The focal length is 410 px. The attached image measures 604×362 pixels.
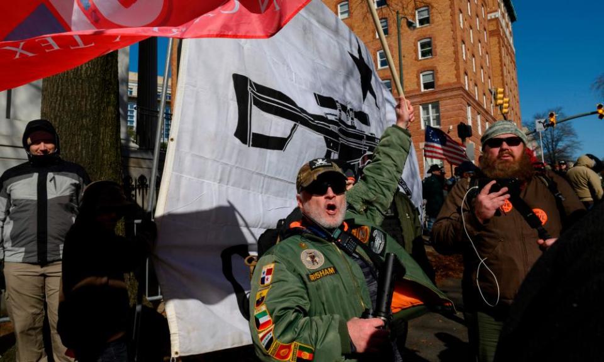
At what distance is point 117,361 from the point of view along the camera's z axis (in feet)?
8.00

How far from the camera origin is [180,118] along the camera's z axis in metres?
2.54

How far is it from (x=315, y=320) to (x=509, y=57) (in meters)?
64.6

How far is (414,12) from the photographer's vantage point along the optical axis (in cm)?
2970

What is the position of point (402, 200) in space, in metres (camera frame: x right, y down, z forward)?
(1.03, 0.20, 4.18)

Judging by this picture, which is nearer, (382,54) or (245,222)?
(245,222)

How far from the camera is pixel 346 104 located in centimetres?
470

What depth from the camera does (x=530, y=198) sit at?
252cm

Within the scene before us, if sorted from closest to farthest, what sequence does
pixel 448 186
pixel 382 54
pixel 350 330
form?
pixel 350 330 < pixel 448 186 < pixel 382 54

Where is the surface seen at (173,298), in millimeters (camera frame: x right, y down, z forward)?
(-755, 692, 2400)

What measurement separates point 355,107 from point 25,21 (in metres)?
3.54

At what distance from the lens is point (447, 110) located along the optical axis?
31.4 metres

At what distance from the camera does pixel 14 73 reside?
201 centimetres

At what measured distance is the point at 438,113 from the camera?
32.1m

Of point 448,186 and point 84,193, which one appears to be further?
point 448,186

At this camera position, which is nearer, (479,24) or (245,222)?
(245,222)

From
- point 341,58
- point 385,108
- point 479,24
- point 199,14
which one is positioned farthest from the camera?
point 479,24

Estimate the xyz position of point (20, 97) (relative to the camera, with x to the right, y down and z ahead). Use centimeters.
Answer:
(-453, -135, 655)

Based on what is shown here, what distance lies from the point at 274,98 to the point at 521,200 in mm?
1952

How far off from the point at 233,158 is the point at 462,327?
397 cm

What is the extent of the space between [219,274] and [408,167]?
14.6ft

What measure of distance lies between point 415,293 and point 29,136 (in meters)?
3.14

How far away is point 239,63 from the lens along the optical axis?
3.02 metres
